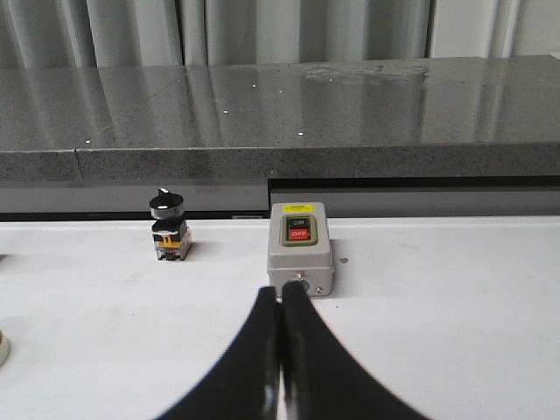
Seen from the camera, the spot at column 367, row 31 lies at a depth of 41 inches.
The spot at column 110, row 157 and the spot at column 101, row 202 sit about 3 inches from each other.
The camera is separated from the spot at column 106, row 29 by 42 inches.
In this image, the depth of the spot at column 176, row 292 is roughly 16 inches.
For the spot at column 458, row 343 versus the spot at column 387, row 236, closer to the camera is the spot at column 458, row 343.
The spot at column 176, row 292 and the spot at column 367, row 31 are 34 inches apart.
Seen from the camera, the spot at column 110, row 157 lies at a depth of 20 inches.
